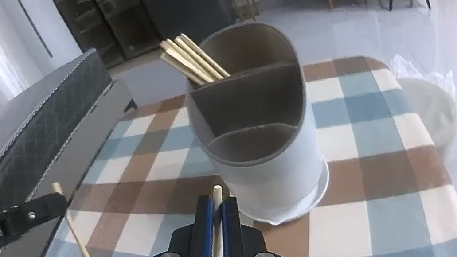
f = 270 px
Operator: How far does the white divided utensil holder located at (268, 146) extend at its longest (meters)? Format: JSON
Robot: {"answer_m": 0.201}
Operator: Is the width of the white divided utensil holder located at (268, 146) above 0.04 m? Format: JSON
Robot: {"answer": true}
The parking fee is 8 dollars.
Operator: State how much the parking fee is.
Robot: The parking fee is 8 dollars.
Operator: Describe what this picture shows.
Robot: A robot gripper holds a thin wooden stick near a divided container with more sticks in it, on a table with a checked cloth.
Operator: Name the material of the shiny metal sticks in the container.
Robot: They look wooden, not metal.
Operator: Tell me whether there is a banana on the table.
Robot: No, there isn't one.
